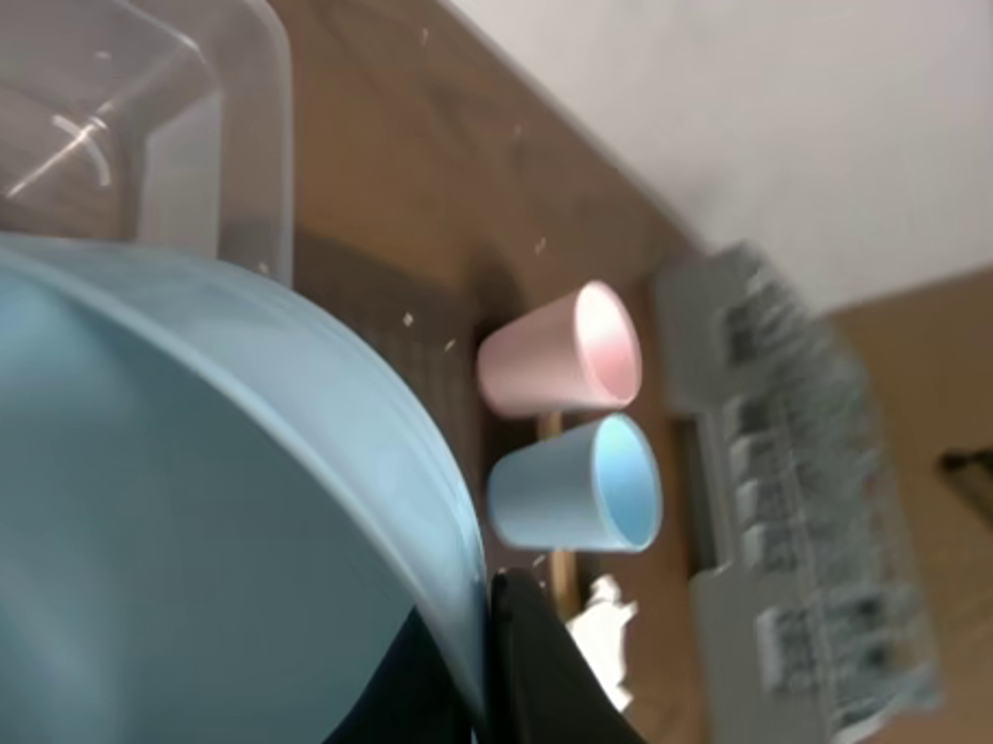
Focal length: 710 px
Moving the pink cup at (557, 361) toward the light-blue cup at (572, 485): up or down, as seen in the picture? Down.
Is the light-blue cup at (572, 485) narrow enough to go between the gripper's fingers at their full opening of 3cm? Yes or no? No.
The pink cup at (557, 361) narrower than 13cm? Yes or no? Yes.
